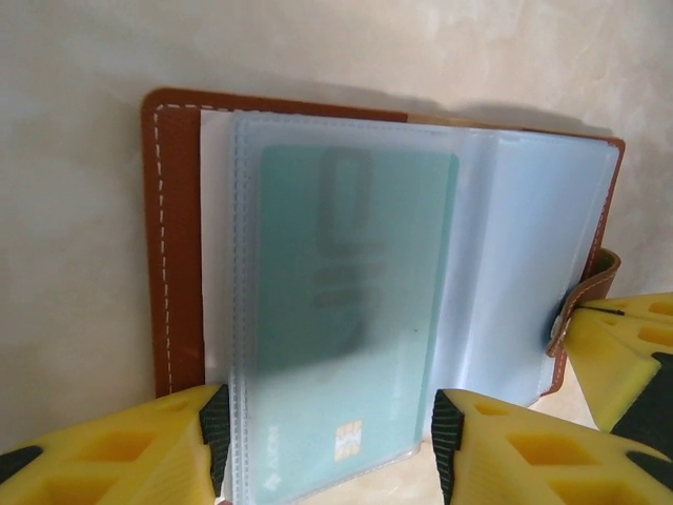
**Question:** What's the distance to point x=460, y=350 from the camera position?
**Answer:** It's 124 millimeters away.

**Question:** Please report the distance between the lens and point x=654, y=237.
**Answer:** About 190 millimeters from the camera.

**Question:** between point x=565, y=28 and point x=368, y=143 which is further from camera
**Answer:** Point x=565, y=28 is more distant.

